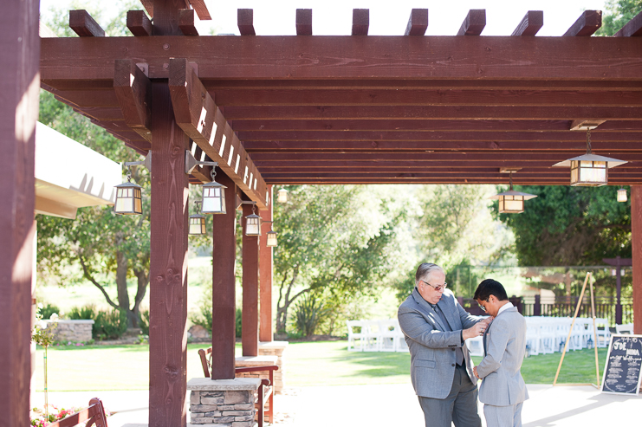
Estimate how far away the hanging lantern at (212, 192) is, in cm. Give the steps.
Endpoints: (214, 165), (213, 213)
Real size: about 32.0 cm
Size in the image = sqrt((214 - 213)^2 + (213 - 165)^2) = 48 px
Focal length: about 590 px
Distance = focal length * real size / size in the image = 590 * 32.0 / 48 = 393.3 cm
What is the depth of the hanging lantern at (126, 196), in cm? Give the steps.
Endpoints: (128, 182), (128, 214)
Real size: about 21.6 cm
Size in the image = 214 - 182 = 32 px
Distance = focal length * real size / size in the image = 590 * 21.6 / 32 = 398.2 cm
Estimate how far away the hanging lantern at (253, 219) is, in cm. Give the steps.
Endpoints: (253, 204), (253, 235)
Real size: about 38.5 cm
Size in the image = 235 - 204 = 31 px
Distance = focal length * real size / size in the image = 590 * 38.5 / 31 = 732.7 cm
